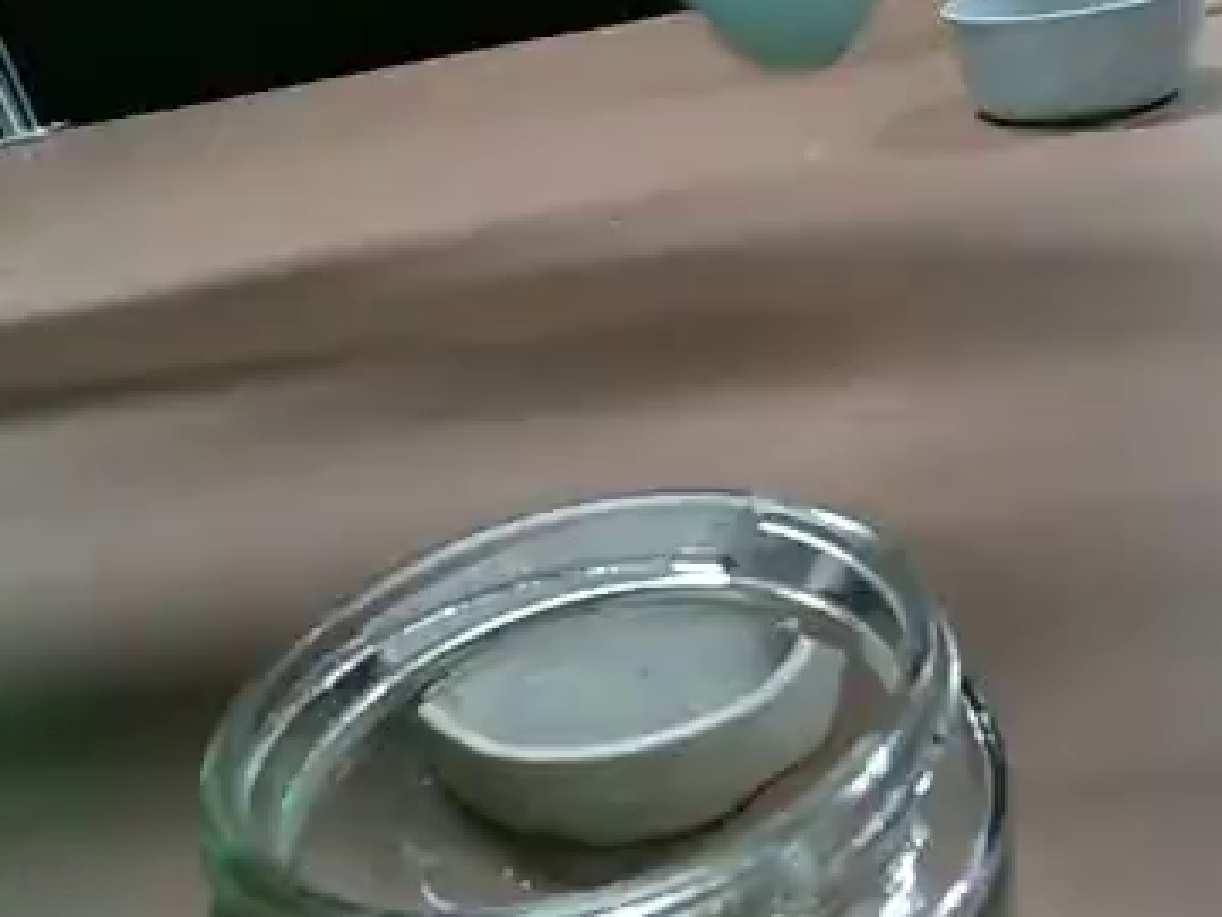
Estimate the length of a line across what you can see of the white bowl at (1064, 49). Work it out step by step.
Real size ≈ 10.1 cm
Edge pixels: (961, 60), (1197, 31)
Apparent size = √((1197 − 961)² + (60 − 31)²) = 238 px
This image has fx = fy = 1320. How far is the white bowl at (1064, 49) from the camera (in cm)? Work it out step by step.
Depth = focal length × real size ÷ apparent size = 1320 × 10.1 ÷ 238 = 56.0 cm
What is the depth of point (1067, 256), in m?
0.423
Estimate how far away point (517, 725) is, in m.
0.166
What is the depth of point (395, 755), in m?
0.155
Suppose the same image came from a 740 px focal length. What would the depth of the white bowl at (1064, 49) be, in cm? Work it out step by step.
Depth = focal length × real size ÷ apparent size = 740 × 10.1 ÷ 238 = 31.4 cm
